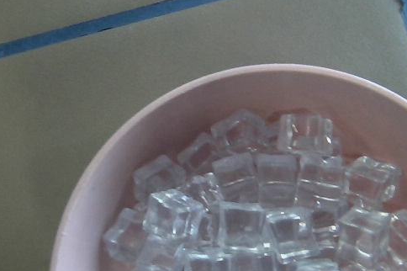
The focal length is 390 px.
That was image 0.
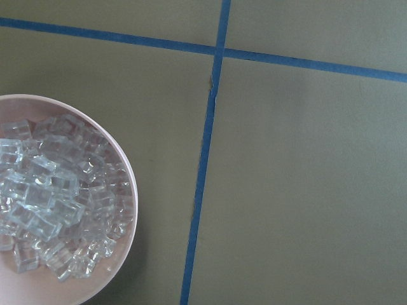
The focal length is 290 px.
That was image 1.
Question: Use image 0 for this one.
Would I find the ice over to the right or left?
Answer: left

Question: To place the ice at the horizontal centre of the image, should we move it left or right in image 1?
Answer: right

